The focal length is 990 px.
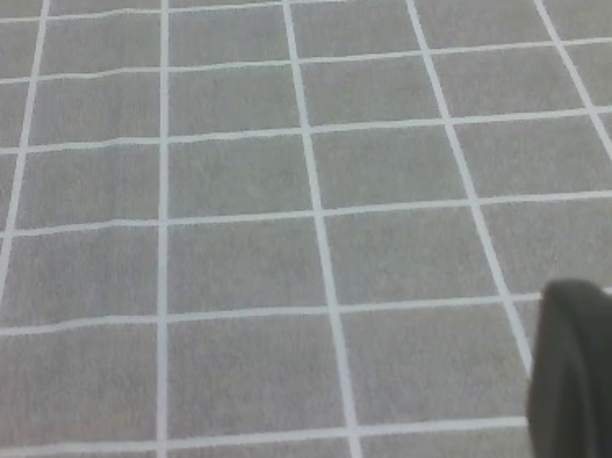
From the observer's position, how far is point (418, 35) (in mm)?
371

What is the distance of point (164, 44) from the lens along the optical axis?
368 mm

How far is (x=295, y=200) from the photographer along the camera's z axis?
310 mm

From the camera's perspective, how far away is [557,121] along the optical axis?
1.101 feet

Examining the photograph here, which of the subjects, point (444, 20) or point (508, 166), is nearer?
point (508, 166)

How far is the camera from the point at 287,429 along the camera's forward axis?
0.253 meters

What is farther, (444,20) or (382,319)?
(444,20)

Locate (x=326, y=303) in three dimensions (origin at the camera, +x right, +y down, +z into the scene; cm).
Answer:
(0.6, 2.1, 28.1)

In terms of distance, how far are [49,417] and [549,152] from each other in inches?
6.94

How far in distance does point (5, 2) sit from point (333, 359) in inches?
8.51

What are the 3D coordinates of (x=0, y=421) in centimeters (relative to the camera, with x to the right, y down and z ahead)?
(-7.9, 5.0, 25.4)

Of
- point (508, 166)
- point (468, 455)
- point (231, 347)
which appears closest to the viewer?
point (468, 455)

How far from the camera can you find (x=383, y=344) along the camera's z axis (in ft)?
0.892

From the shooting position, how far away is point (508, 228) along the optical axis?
0.990ft

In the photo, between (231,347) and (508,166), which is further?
(508,166)

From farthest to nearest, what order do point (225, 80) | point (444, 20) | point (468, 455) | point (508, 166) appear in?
point (444, 20) > point (225, 80) > point (508, 166) > point (468, 455)

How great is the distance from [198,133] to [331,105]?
0.047 meters

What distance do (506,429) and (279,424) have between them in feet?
0.184

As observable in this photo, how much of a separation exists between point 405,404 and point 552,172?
10.1 cm

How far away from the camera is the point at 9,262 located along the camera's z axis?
0.958ft

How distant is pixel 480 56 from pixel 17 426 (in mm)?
208

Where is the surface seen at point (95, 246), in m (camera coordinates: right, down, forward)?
(-0.064, 0.005, 0.296)

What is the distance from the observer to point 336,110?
34.0cm
